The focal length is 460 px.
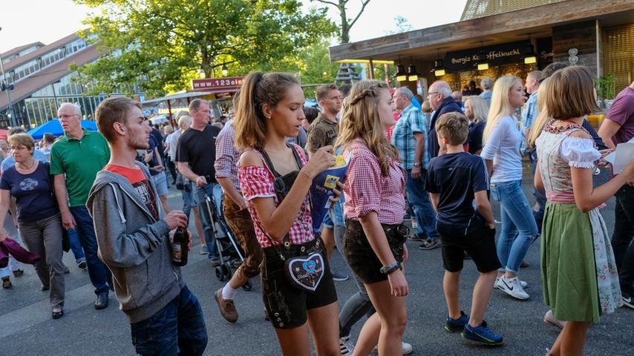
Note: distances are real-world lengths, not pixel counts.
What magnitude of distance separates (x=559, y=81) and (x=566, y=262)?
1.02m

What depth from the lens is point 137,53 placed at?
24016 mm

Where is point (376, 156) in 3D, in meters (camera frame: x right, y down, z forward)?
(0.32, -0.12, 2.53)

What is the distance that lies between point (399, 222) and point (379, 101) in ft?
2.26

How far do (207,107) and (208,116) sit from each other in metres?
0.13

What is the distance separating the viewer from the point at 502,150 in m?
4.34

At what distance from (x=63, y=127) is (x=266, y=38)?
20.8 metres

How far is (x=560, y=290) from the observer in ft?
8.56

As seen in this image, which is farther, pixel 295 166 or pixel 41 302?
pixel 41 302

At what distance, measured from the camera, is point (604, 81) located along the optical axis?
474 inches

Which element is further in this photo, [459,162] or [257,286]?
[257,286]

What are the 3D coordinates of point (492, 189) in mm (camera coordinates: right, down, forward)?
(1648, 108, 4348)

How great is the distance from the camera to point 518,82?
4.37m

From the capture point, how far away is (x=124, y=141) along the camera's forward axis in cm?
247

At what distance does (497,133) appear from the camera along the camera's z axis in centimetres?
427

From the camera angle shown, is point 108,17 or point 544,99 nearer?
point 544,99

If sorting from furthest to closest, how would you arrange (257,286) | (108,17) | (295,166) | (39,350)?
(108,17)
(257,286)
(39,350)
(295,166)

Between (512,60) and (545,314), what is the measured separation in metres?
15.4

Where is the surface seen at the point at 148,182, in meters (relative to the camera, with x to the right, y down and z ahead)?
(-0.94, 0.02, 2.59)

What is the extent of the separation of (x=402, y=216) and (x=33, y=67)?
68.8 metres

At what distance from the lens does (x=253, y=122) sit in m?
2.12

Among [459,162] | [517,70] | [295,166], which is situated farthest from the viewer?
[517,70]

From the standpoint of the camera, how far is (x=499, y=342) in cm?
334
